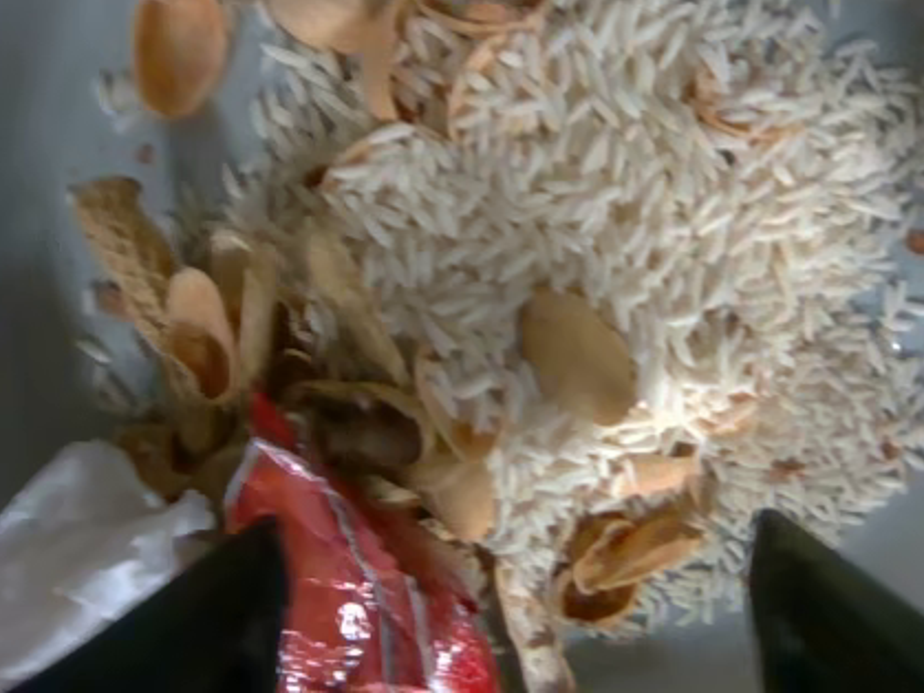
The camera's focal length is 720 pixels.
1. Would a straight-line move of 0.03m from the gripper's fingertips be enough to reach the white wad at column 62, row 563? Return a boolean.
false
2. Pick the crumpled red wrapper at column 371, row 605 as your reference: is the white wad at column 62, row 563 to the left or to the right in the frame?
left
